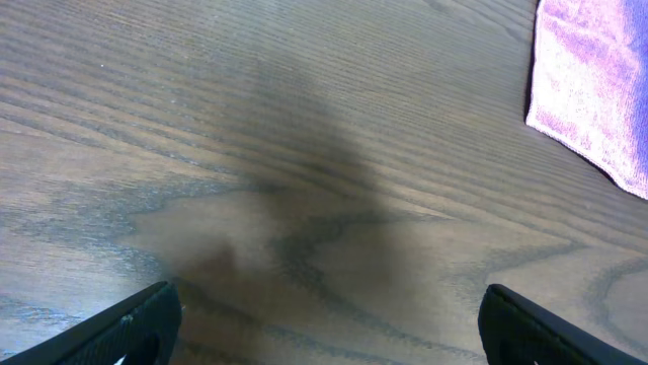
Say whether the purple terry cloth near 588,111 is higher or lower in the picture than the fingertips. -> higher
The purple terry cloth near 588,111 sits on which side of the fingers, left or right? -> right
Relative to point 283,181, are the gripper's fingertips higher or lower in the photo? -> lower
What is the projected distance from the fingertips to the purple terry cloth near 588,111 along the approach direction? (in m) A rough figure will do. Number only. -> 0.22
